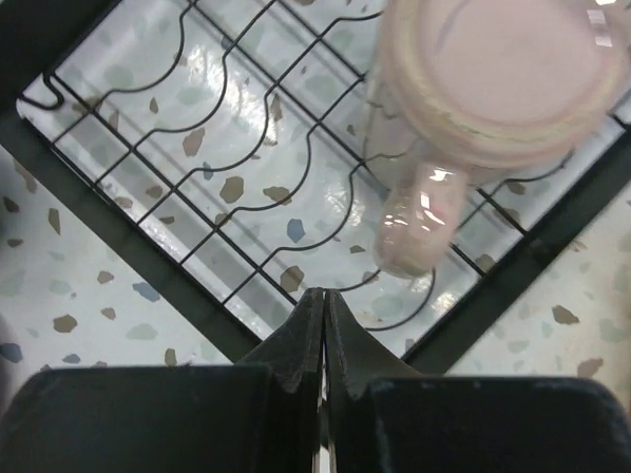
What's the depth of the spot at pixel (433, 100) in this frame? Roughly is fine. -> approximately 0.13m
How far does the spot at pixel (479, 111) lie from the point of view of this shot? Roughly is fine. -> approximately 0.13m
Where along the depth axis is the spot at pixel (572, 132), counting from the camera? Roughly is fine. -> approximately 0.13m
Depth to the spot at pixel (98, 362), please. Roughly is fine. -> approximately 0.28m
What's the distance to the spot at pixel (575, 26) from the camera position? Roughly is fine. -> approximately 0.13m
Report the depth value at the spot at pixel (455, 223). Roughly is fine. -> approximately 0.15m
